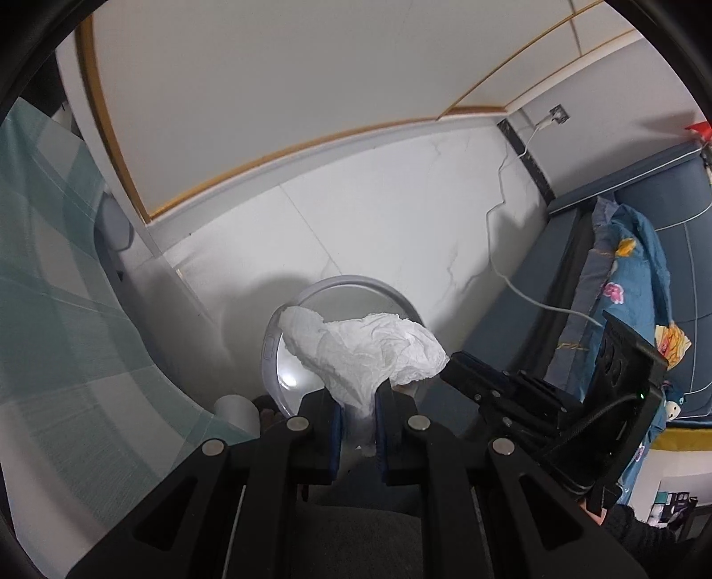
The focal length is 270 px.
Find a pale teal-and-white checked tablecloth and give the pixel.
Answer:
(57,321)

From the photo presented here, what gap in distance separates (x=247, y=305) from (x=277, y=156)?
269 mm

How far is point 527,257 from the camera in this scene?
85.1 cm

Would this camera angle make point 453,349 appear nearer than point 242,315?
No

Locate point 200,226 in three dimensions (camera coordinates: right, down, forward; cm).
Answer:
(-29.0, -14.7, 44.4)

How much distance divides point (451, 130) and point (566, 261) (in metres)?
0.637

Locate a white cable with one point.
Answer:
[489,239]

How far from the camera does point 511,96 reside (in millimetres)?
794

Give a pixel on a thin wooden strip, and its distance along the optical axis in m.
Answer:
(297, 148), 0.422 m

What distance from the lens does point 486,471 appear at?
6.0cm

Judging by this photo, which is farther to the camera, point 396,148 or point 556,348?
point 396,148

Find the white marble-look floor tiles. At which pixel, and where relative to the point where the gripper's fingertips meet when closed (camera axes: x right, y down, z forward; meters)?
(400, 214), offset (0.114, -0.259, 0.527)

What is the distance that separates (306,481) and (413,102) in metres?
0.662

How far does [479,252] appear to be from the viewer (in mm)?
774

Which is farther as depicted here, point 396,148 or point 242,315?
point 396,148

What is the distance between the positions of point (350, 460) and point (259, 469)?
1.692 feet

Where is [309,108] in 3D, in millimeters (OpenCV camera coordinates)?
(-67, -290, 330)

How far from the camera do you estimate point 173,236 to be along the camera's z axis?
392 mm

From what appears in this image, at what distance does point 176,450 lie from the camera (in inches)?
5.71

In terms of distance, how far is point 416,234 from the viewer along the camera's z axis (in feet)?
2.199

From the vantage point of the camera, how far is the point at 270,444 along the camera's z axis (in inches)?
2.64
